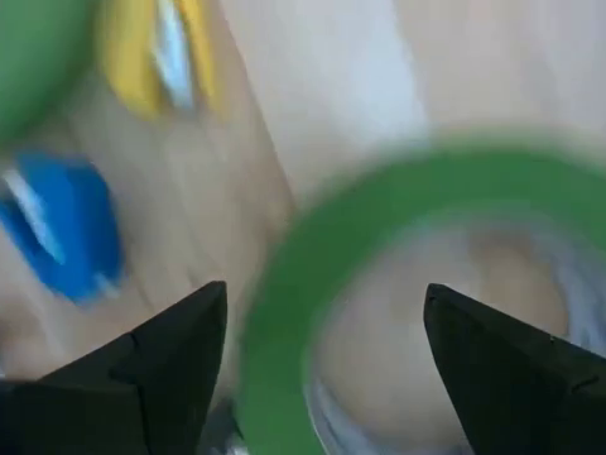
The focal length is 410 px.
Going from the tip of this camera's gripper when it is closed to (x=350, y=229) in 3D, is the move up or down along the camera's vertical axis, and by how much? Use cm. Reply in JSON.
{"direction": "up", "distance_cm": 1.9}

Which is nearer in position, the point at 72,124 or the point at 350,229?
the point at 350,229

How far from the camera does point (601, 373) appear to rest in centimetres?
6.3

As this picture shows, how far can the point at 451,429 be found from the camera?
0.436 feet

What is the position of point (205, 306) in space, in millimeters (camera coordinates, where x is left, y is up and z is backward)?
(21, -17, -87)

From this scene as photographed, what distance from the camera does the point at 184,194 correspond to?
123 mm

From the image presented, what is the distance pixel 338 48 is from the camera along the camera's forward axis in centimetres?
11.5

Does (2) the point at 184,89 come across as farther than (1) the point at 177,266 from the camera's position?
No

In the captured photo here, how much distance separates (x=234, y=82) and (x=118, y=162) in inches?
1.67

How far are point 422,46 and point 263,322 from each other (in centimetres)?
8.6

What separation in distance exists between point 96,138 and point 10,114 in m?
0.025

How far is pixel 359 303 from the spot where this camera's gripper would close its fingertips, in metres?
0.021

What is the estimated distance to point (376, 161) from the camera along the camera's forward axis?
11.9cm

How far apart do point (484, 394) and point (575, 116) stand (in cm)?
8.3

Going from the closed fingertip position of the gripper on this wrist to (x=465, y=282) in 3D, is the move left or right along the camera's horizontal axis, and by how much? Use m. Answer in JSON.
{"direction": "right", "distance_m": 0.042}

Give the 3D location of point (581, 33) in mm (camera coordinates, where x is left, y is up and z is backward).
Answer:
(-75, 52, -113)

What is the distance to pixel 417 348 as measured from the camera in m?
0.129

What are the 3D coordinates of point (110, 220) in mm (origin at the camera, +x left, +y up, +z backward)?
(55, 2, -115)

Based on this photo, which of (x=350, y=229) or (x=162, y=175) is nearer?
(x=350, y=229)

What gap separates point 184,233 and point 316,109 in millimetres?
54

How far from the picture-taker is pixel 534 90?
0.115 meters

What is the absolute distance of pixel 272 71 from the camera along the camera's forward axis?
0.116m

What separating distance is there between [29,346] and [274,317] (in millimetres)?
90

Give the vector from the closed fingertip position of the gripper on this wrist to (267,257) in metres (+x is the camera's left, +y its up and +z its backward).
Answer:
(0.018, 0.010, -0.016)

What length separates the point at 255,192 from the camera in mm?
122
